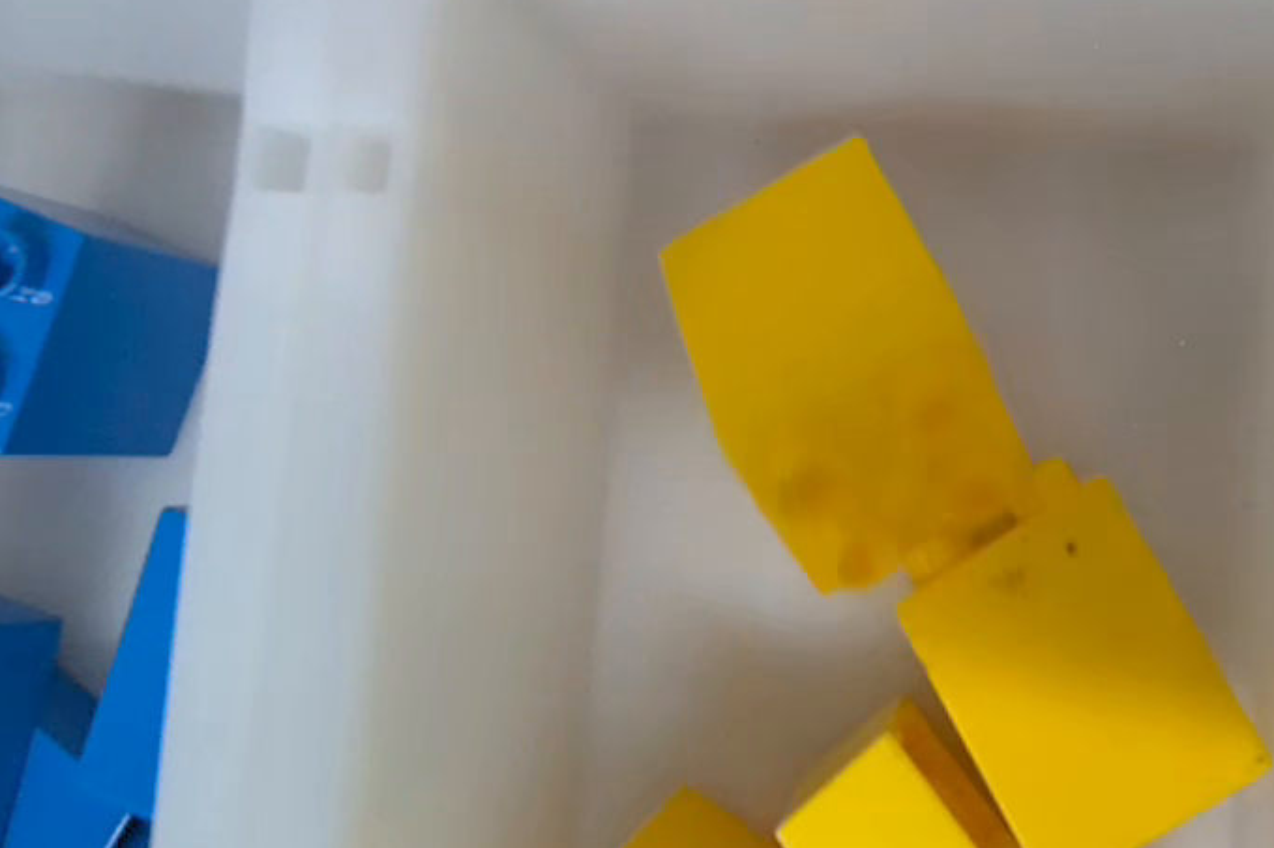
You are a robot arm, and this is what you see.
Prompt: Looking at the picture, would you say the blue lego at (x=27, y=330) is left or right of the yellow brick at (x=864, y=424)?
Response: left

Prompt: With the gripper camera view in mind, would the yellow brick at (x=864, y=424) be narrower than 5 cm?
Response: yes

